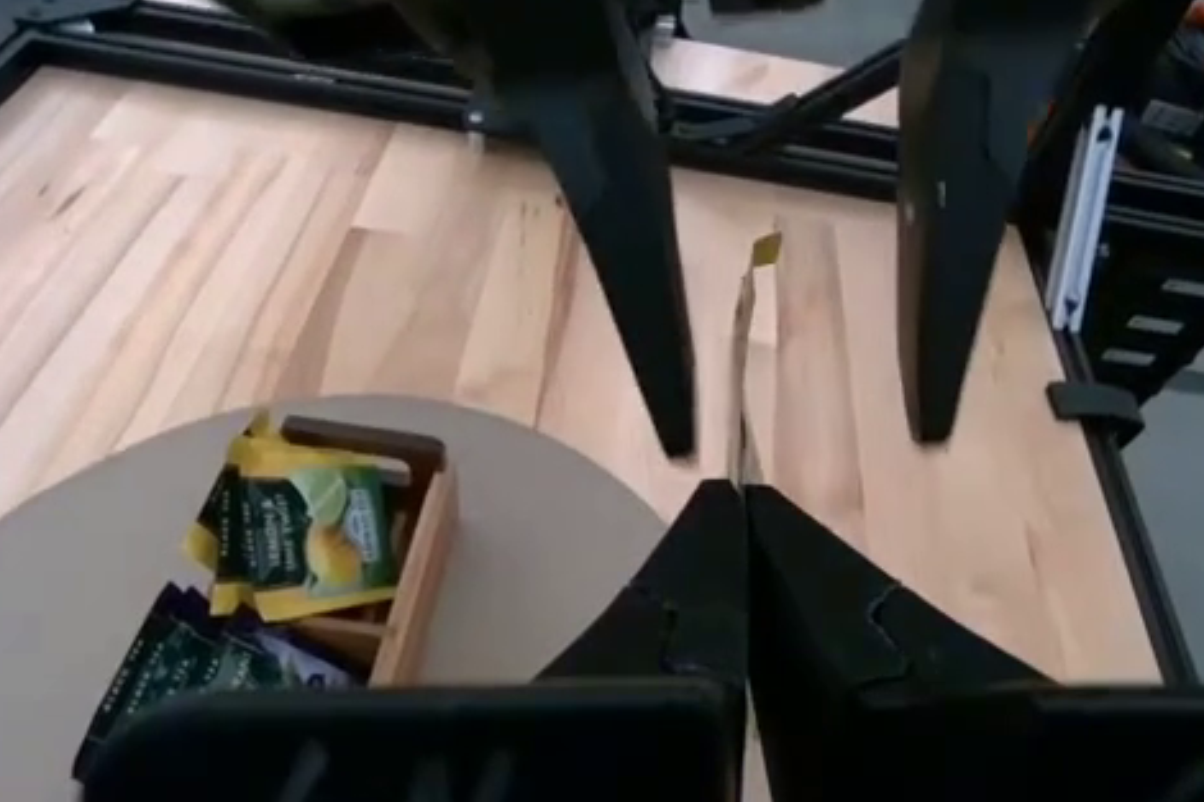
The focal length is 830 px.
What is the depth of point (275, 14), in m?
0.139
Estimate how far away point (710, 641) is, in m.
0.065
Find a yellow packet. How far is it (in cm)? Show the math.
Pixel: (318, 508)
Edge pixels: (313, 450), (333, 608)
Apparent size = sqrt((333 - 313)^2 + (608 - 450)^2) = 159 px
True size: about 6.4 cm
Distance from the camera = focal length * true size / apparent size = 830 * 6.4 / 159 = 33.4 cm
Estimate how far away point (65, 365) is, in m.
0.432
